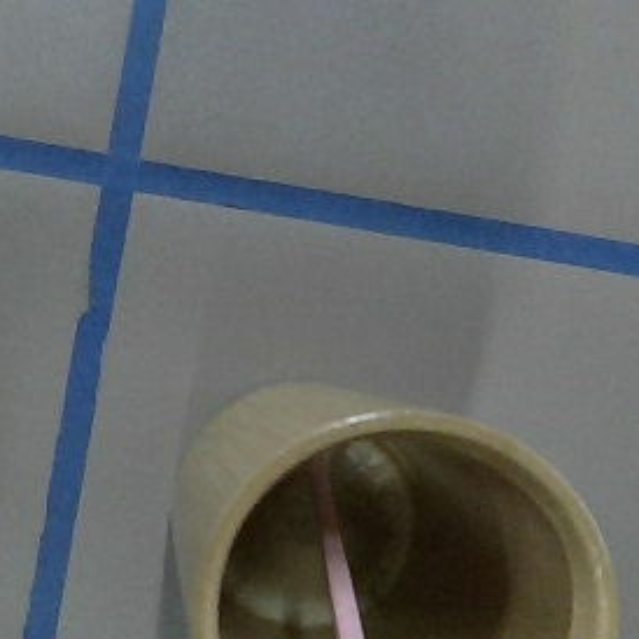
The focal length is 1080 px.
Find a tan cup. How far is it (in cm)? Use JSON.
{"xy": [476, 549], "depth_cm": 27.7}
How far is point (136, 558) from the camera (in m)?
0.335
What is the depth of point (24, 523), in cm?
33.4
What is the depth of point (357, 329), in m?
0.336
